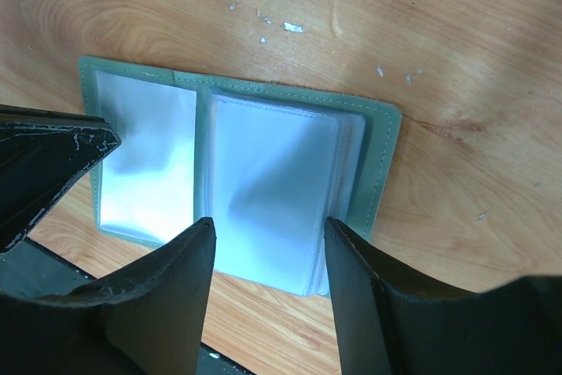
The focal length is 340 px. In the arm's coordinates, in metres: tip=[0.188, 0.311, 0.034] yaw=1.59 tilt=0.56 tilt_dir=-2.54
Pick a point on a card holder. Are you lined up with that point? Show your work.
Card holder: pixel (259, 155)
Where the gripper would land: (274, 217)
Offset right in the picture ≈ -0.006 m
Offset up in the picture ≈ 0.029 m
Picture right, in the arm's axes = (cos(yaw), sin(yaw)) = (cos(1.59), sin(1.59)) = (-0.019, 1.000)
Picture up, in the arm's axes = (-sin(yaw), cos(yaw)) = (-1.000, -0.019)
Move = offset right × picture right + offset up × picture up = -0.006 × (-0.019, 1.000) + 0.029 × (-1.000, -0.019) = (-0.029, -0.007) m
Goal = tip + move = (0.188, 0.311) + (-0.029, -0.007) = (0.159, 0.304) m
Distance to move = √((-0.029)² + (-0.007)²) = 0.030 m
Lined up (within 0.02 m)? 0.030 ≥ 0.02, so no
